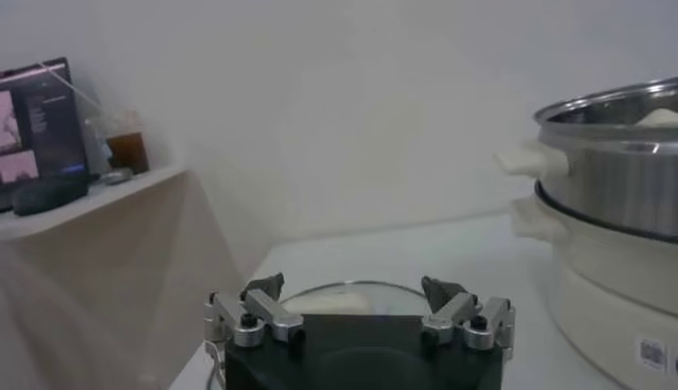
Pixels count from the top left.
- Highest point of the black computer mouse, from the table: 23 centimeters
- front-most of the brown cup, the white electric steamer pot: the white electric steamer pot
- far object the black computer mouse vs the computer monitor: the computer monitor
